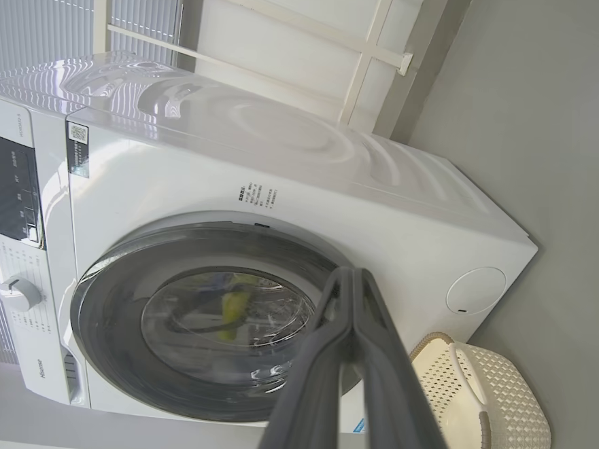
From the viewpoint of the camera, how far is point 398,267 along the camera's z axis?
0.49 metres

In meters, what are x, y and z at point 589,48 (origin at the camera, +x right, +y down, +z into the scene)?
(0.472, -0.290, 0.476)

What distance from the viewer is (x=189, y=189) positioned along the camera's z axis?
1.404 feet

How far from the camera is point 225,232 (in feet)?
1.36

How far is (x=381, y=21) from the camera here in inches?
39.38

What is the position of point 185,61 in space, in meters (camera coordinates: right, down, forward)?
(-0.354, -0.514, 1.089)

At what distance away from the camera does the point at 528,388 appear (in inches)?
17.13

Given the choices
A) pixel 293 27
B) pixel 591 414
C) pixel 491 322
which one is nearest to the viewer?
pixel 591 414

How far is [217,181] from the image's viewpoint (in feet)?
1.38

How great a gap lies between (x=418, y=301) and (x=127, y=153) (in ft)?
1.50

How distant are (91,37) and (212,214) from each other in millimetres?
1003

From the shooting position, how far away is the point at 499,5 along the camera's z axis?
77.7cm

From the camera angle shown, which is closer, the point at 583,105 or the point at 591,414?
the point at 591,414

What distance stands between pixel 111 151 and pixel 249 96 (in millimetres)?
346

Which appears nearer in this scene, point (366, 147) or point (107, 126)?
point (107, 126)

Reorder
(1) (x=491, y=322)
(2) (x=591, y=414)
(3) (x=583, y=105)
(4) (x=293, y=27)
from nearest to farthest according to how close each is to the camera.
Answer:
(2) (x=591, y=414) → (3) (x=583, y=105) → (1) (x=491, y=322) → (4) (x=293, y=27)

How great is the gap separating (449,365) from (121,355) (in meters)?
0.53

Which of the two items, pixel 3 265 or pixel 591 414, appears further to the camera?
pixel 3 265

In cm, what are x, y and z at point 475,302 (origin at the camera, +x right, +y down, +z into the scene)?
(29.4, 13.1, 52.6)

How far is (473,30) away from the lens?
2.914 feet

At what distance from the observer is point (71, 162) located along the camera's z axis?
1.376ft

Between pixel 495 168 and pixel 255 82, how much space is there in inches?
31.38

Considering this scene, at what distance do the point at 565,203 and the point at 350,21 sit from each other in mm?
870
